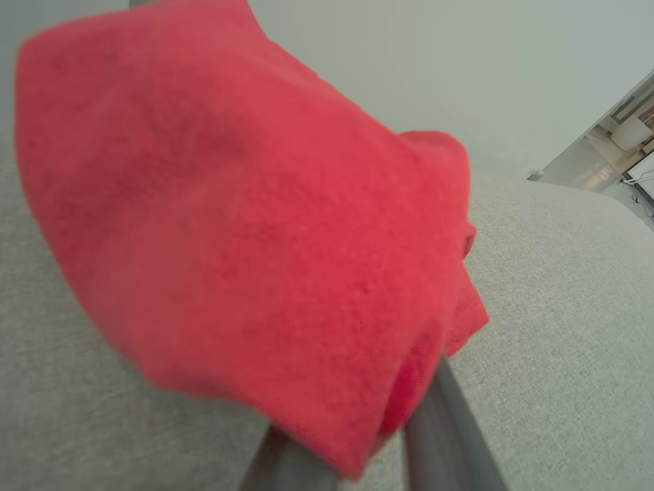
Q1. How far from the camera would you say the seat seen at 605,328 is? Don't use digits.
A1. Twenty-five centimetres

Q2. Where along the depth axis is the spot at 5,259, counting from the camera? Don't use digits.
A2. Thirteen centimetres

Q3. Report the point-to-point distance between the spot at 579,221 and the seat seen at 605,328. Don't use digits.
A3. Twenty centimetres

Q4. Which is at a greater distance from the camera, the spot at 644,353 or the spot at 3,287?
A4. The spot at 644,353

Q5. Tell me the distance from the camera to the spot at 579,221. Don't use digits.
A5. Forty centimetres

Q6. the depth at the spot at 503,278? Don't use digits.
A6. Twenty-three centimetres

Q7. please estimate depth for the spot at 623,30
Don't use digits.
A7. Fifty-eight centimetres

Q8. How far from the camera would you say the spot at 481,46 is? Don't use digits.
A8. Fifty-three centimetres

